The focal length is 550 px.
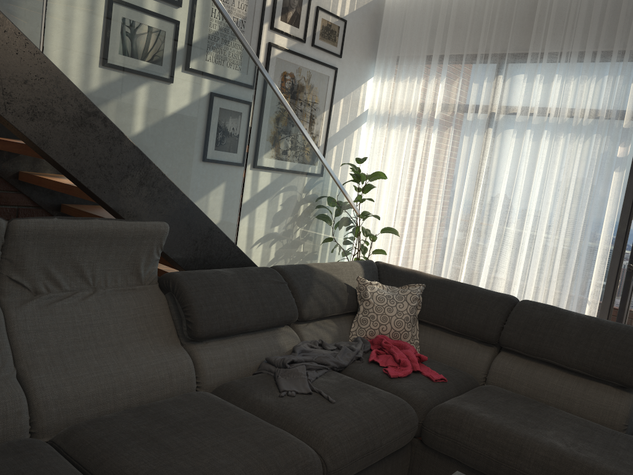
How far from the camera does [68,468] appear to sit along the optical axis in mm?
1488

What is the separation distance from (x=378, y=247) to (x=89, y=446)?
3.88 metres

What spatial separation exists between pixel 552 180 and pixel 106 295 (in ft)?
11.3

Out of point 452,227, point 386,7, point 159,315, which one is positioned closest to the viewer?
point 159,315

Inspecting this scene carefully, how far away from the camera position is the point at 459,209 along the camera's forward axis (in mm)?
4719

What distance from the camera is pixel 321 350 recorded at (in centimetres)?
269

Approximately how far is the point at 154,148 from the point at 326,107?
109 inches

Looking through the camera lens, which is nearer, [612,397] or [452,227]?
[612,397]

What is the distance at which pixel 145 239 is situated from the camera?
7.35 ft

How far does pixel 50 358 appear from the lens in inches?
73.3

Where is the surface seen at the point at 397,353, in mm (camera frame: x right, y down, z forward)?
(397, 565, 2674)

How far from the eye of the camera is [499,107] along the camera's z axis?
177 inches

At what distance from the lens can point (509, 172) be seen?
14.6 ft

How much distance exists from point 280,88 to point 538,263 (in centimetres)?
250

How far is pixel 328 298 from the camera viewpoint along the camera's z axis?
9.57 ft

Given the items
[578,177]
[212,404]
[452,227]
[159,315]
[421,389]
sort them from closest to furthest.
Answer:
[212,404] → [159,315] → [421,389] → [578,177] → [452,227]

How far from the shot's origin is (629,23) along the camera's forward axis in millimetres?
4012

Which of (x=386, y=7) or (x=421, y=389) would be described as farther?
(x=386, y=7)

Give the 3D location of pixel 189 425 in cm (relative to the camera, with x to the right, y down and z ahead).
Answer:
(-42, 61, 179)

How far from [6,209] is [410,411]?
2448 mm

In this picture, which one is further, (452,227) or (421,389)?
(452,227)

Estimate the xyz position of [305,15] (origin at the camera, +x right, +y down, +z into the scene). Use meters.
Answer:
(-0.09, -1.84, 4.54)

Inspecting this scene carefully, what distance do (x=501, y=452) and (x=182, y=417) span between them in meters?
1.19
